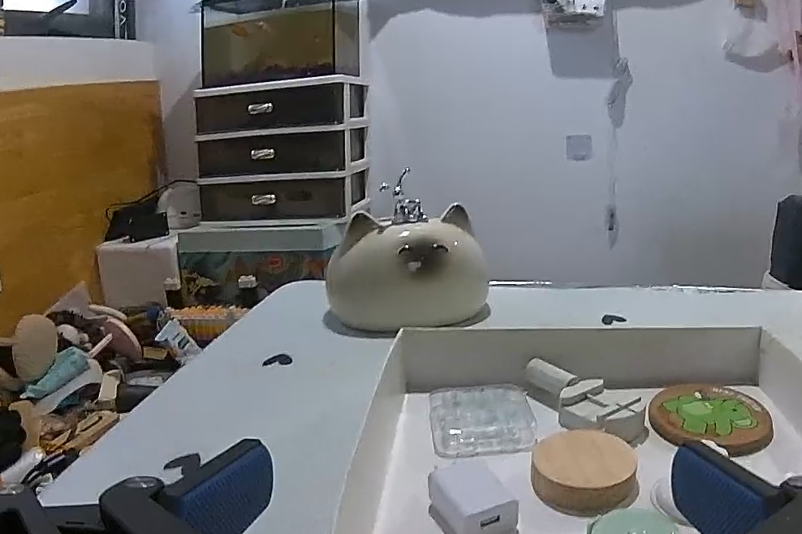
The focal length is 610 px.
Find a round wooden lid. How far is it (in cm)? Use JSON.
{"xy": [584, 471], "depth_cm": 35.6}
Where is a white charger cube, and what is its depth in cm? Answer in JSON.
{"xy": [472, 508], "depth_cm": 31.6}
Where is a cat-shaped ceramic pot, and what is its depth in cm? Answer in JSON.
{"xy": [407, 273], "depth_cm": 60.6}
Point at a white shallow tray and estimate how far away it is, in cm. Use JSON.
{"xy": [579, 343], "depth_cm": 49.7}
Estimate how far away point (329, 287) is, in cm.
63.7
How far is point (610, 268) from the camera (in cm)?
136.3
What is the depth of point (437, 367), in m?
0.501
